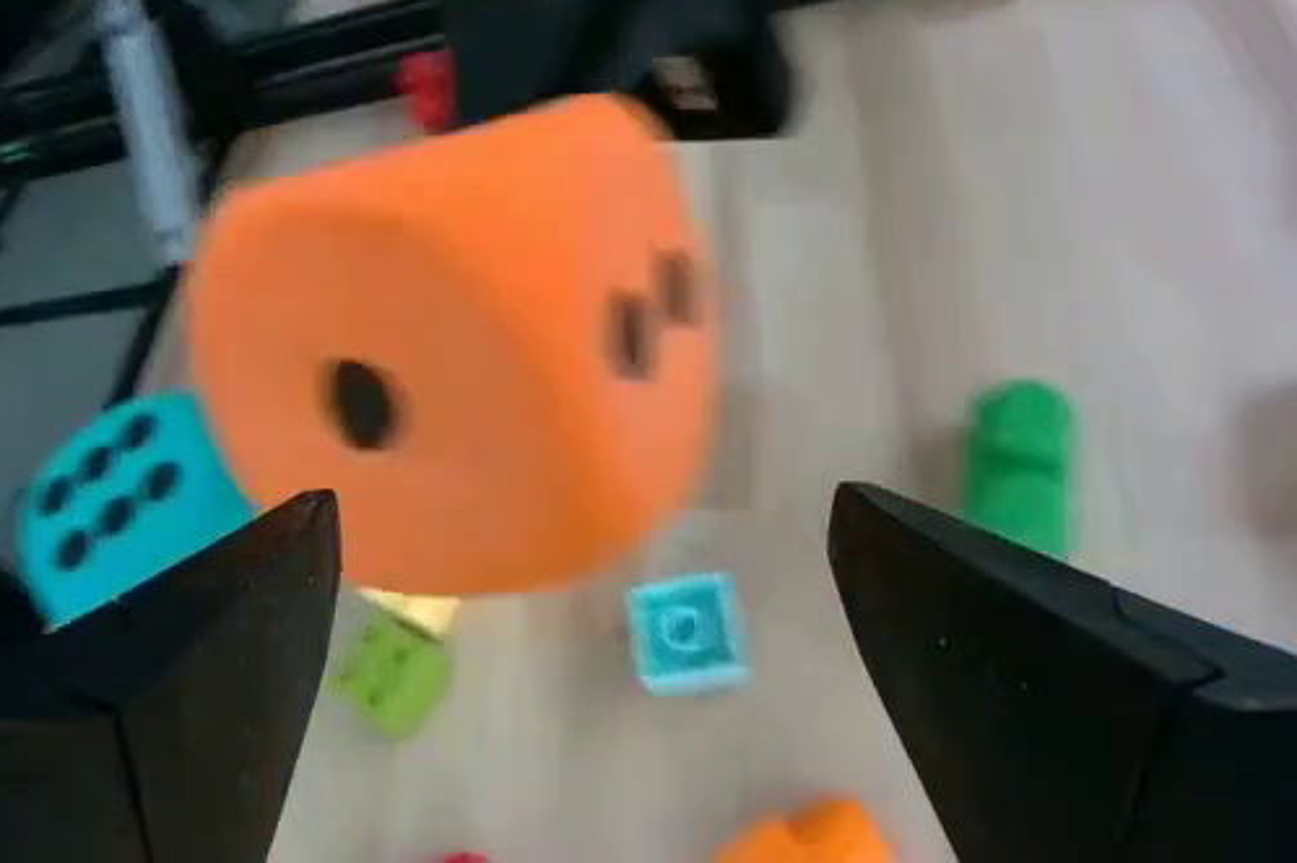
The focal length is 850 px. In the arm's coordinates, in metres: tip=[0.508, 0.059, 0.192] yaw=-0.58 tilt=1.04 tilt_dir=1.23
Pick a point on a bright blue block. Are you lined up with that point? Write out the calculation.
Bright blue block: at (687, 612)
Spot straight below the gripper: (797, 807)
Gap right in the image ≈ -0.022 m
Gap up in the image ≈ 0.056 m
Image right, in the arm's axes = (cos(yaw), sin(yaw)) = (cos(-0.58), sin(-0.58)) = (0.836, -0.548)
Image up, in the arm's axes = (-sin(yaw), cos(yaw)) = (0.548, 0.836)
Move = gap right * image right + gap up * image up = -0.022 * (0.836, -0.548) + 0.056 * (0.548, 0.836) = (0.012, 0.059) m
New position = tip + move = (0.508, 0.059) + (0.012, 0.059) = (0.520, 0.118) m
Length of the move = sqrt(0.012^2 + 0.059^2) = 0.060 m
Lined up (within 0.02 m)? 0.060 >= 0.02, so no
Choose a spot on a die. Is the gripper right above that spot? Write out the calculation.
Die: at (131, 497)
Spot straight below the gripper: (797, 807)
Gap right in the image ≈ -0.201 m
Gap up in the image ≈ 0.098 m
Image right, in the arm's axes = (cos(yaw), sin(yaw)) = (cos(-0.58), sin(-0.58)) = (0.836, -0.548)
Image up, in the arm's axes = (-sin(yaw), cos(yaw)) = (0.548, 0.836)
Move = gap right * image right + gap up * image up = -0.201 * (0.836, -0.548) + 0.098 * (0.548, 0.836) = (-0.114, 0.192) m
New position = tip + move = (0.508, 0.059) + (-0.114, 0.192) = (0.394, 0.251) m
Length of the move = sqrt((-0.114)^2 + 0.192^2) = 0.223 m
Lined up (within 0.02 m)? 0.223 >= 0.02, so no
